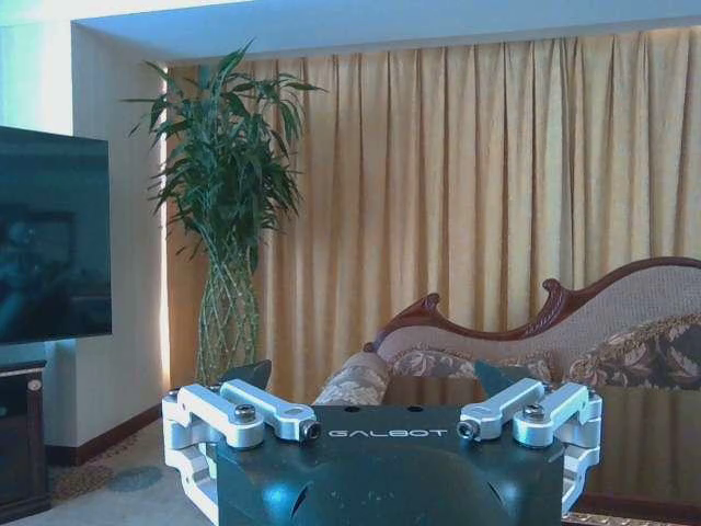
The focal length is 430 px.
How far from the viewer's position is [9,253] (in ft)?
6.035

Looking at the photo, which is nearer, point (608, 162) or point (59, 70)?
point (59, 70)

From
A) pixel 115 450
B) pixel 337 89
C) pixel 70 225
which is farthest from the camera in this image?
pixel 337 89

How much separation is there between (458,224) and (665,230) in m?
1.152

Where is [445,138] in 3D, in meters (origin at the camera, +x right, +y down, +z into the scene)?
(0.565, -0.795, 2.631)

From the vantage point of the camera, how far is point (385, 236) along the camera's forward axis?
271.2 centimetres

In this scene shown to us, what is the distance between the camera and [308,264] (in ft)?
9.141

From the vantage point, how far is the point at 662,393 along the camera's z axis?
842 mm

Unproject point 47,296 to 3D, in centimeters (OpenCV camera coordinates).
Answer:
(-137.5, 12.5, 192.6)

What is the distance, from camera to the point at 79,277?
200.9 centimetres

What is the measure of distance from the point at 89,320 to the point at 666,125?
323.4 cm

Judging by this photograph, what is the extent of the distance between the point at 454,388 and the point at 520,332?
130.8 centimetres

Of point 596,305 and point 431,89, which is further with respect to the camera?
point 431,89

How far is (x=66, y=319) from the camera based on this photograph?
197.3cm

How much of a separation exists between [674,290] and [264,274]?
219.8 cm

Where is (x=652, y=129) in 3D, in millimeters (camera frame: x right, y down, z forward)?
(1712, -794, 2445)

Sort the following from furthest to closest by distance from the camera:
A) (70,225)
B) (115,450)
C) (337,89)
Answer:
1. (337,89)
2. (115,450)
3. (70,225)

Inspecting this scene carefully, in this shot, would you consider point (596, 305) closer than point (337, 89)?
Yes

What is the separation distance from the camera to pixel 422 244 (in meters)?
2.693

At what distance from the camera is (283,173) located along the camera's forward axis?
2.172 meters

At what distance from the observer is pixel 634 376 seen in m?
1.688

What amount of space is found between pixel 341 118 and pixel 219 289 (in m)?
1.342

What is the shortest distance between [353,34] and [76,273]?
74.13 inches
